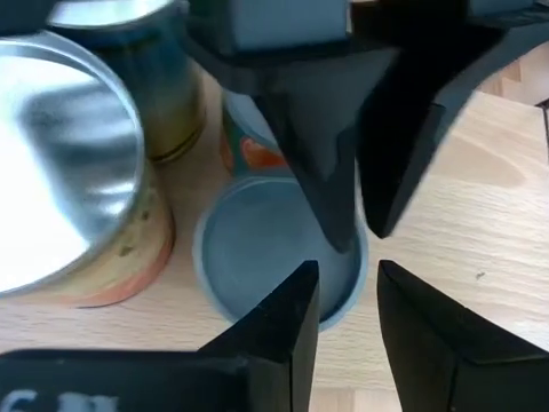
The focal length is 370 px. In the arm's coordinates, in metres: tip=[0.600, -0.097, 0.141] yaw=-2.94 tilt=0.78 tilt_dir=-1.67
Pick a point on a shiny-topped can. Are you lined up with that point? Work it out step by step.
Shiny-topped can: at (22, 172)
Spot straight below the gripper: (285, 310)
Offset right in the picture: about -0.083 m
Offset up in the picture: about 0.016 m
Picture right, in the arm's axes = (cos(yaw), sin(yaw)) = (cos(-2.94), sin(-2.94)) = (-0.980, -0.200)
Picture up, in the arm's axes = (-sin(yaw), cos(yaw)) = (0.200, -0.980)
Move = offset right * picture right + offset up * picture up = -0.083 * (-0.980, -0.200) + 0.016 * (0.200, -0.980) = (0.085, 0.001) m
Goal = tip + move = (0.600, -0.097) + (0.085, 0.001) = (0.685, -0.096) m
Distance to move = sqrt(0.085^2 + 0.001^2) = 0.085 m
Lined up (within 0.02 m)? 0.085 >= 0.02, so no
